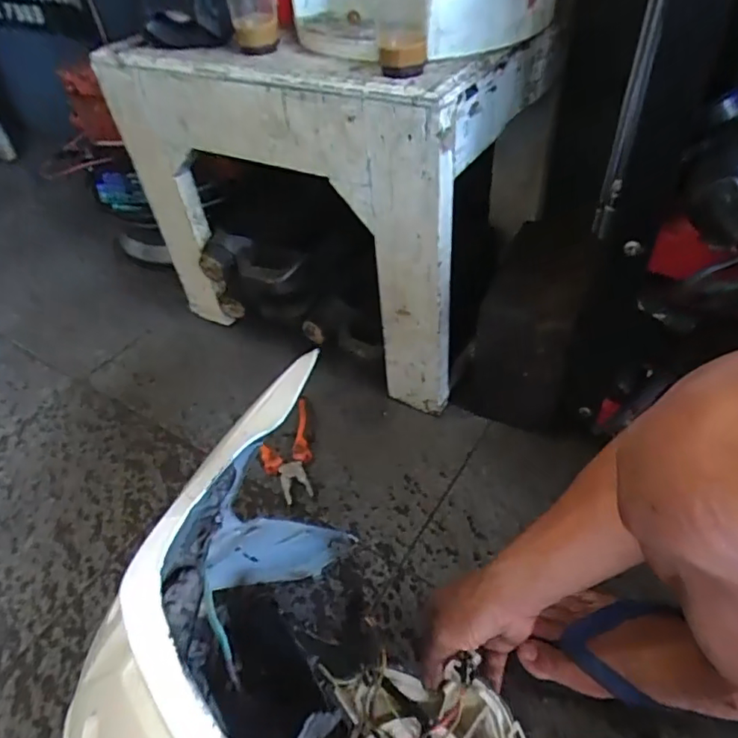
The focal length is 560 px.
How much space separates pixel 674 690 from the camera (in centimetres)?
47.2

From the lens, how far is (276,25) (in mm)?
616

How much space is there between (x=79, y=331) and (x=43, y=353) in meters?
0.066

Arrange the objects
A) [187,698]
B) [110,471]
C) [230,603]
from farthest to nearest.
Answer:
[110,471] > [230,603] > [187,698]

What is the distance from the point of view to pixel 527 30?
56.6 centimetres

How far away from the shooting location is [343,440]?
761mm

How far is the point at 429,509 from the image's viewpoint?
2.222 feet

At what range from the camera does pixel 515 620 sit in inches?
18.84

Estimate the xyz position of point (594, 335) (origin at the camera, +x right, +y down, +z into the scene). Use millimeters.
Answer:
(264, -39, 652)

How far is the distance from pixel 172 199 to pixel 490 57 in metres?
0.473

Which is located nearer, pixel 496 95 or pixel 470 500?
pixel 496 95

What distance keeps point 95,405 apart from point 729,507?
85.1 centimetres

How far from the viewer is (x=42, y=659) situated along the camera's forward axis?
1.933 feet

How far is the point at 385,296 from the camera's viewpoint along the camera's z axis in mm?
674

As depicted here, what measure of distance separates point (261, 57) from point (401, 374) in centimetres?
41.0

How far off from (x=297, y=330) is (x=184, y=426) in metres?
0.227

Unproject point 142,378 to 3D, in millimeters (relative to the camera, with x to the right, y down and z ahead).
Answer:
(-360, 15, 884)

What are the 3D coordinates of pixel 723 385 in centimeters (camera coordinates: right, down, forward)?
(13.9, 0.6, 21.9)

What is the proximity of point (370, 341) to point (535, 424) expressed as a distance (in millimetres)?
253

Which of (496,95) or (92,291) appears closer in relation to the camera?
(496,95)

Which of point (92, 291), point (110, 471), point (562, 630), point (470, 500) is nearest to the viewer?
point (562, 630)

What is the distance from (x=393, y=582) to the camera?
623 mm

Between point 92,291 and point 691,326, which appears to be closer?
point 691,326
